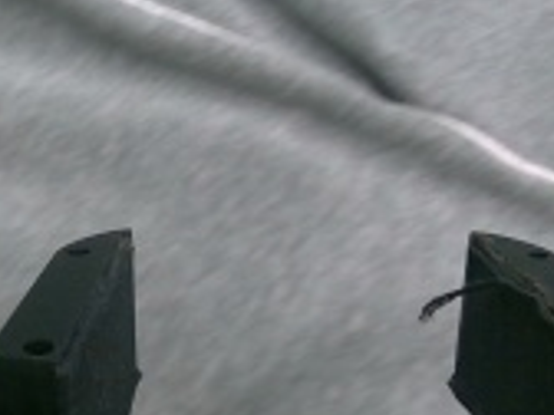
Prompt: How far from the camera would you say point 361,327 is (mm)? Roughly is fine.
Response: 151

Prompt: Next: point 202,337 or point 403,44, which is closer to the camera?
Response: point 202,337

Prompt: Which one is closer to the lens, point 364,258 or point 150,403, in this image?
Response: point 150,403

